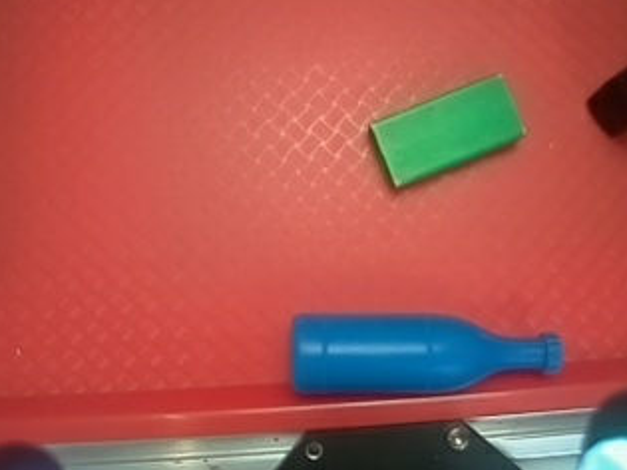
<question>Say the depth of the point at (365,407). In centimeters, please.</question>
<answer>I'd say 26.0 cm.</answer>
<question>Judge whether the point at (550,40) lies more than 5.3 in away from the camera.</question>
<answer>yes</answer>
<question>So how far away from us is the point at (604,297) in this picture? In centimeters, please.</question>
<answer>Its depth is about 28.3 cm.</answer>
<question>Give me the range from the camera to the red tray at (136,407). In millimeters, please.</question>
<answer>271 mm.</answer>
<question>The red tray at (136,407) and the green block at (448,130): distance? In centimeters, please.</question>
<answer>I'd say 17.6 cm.</answer>
